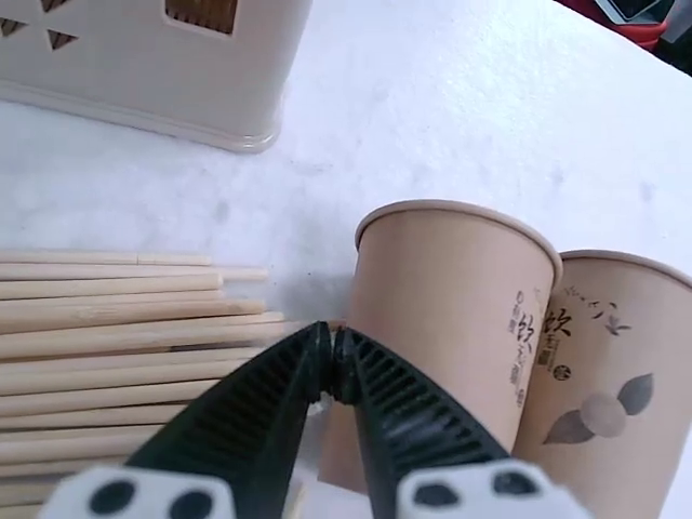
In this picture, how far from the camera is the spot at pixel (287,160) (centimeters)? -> 22.2cm
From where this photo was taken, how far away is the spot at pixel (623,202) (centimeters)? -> 29.4cm
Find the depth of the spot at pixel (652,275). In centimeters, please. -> 16.8cm
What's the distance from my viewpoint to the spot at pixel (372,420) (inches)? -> 3.8in
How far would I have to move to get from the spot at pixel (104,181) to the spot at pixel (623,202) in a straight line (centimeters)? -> 27.8cm
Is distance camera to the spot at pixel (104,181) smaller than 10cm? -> no
